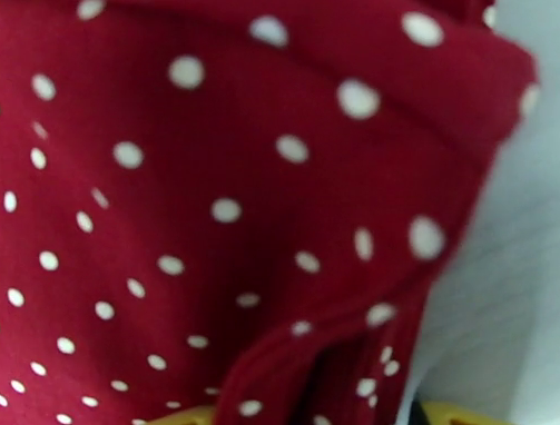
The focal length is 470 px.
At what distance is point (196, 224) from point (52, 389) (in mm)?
67

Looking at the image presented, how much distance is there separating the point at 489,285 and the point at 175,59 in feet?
0.209

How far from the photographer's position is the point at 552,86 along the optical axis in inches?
2.44

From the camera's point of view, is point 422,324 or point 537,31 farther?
point 422,324

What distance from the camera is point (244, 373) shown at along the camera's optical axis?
0.065 m

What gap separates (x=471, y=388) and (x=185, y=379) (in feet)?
0.191

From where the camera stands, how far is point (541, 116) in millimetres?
64

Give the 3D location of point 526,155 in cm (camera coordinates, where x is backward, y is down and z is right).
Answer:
(-6.7, -0.9, 3.9)

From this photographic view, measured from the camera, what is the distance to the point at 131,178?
0.073 metres

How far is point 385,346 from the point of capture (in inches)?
2.73

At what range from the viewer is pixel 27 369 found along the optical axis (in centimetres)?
10.0

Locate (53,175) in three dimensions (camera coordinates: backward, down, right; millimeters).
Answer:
(-81, -7, -43)

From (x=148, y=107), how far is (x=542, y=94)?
6.1cm

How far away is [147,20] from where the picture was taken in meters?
0.063

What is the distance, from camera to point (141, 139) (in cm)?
7.1

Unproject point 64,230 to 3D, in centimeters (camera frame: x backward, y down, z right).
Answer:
(-8.5, 0.4, -4.3)

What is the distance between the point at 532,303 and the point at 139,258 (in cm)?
7.1

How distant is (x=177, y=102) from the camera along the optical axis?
0.221ft

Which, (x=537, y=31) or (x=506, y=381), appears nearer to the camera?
(x=537, y=31)
